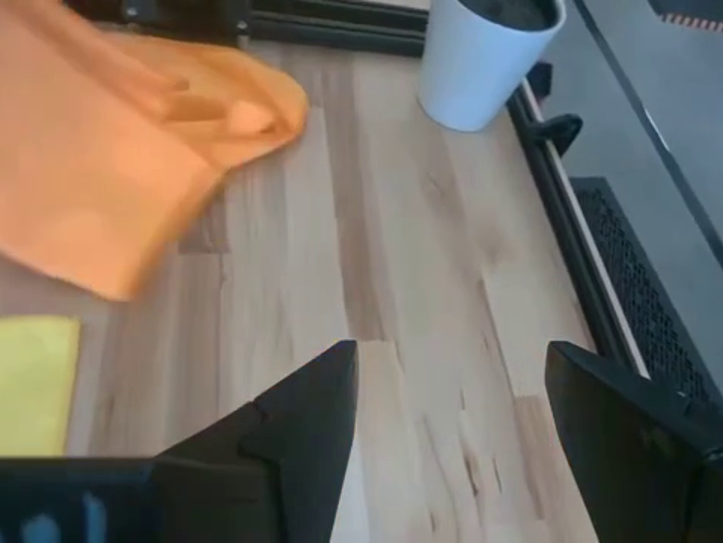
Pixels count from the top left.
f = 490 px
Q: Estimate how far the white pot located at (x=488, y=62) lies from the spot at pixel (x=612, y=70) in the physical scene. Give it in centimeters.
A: 228.5
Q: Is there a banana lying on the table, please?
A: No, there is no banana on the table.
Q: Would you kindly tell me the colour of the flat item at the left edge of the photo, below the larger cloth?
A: The flat item is yellow.
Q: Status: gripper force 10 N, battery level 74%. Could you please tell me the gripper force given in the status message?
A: 10 N
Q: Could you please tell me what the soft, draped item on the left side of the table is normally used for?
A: Wiping and cleaning surfaces
